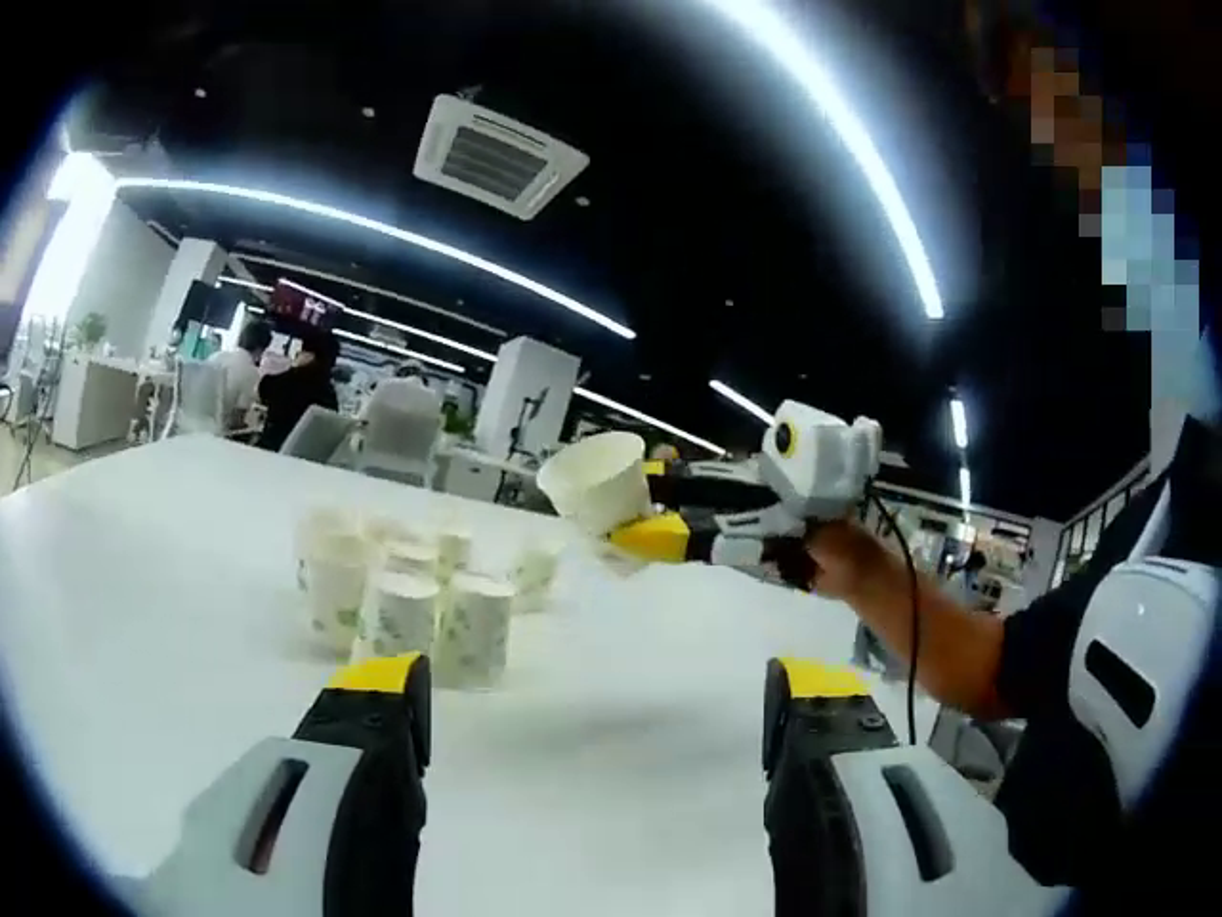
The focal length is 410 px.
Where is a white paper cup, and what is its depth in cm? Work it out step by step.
Position in the image: (596, 486)
Endpoints: (555, 504), (642, 465)
Apparent span = sqrt((642 - 555)**2 + (504 - 465)**2) = 95 px
Real span ~ 6.0 cm
Distance = focal length * real span / apparent span = 410 * 6.0 / 95 = 25.9 cm
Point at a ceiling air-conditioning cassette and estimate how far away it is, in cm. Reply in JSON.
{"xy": [482, 153], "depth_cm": 172.1}
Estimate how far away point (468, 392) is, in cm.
516.4
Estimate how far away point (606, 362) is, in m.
5.097
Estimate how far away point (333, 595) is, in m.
0.241
